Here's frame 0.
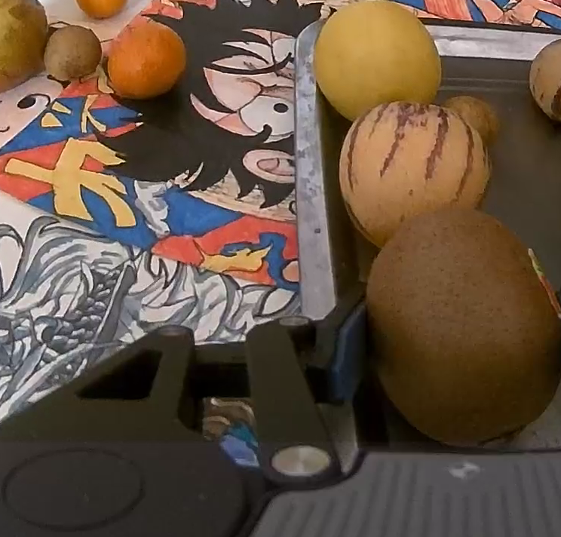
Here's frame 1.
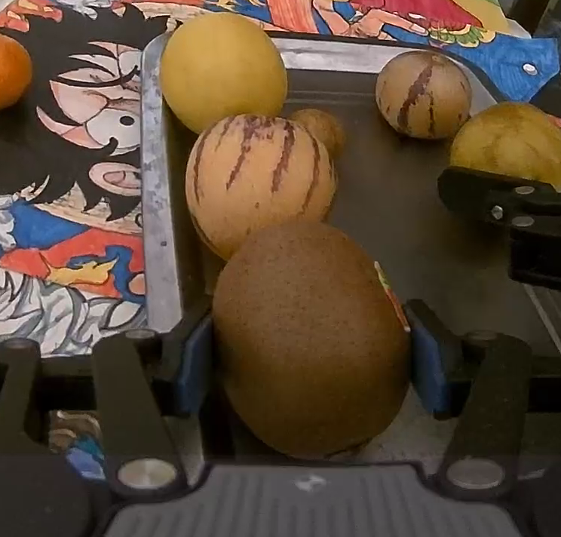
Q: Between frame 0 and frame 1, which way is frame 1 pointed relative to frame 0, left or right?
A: right
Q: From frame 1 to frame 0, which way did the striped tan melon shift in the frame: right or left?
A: right
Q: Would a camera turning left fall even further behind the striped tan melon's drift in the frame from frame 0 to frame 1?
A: no
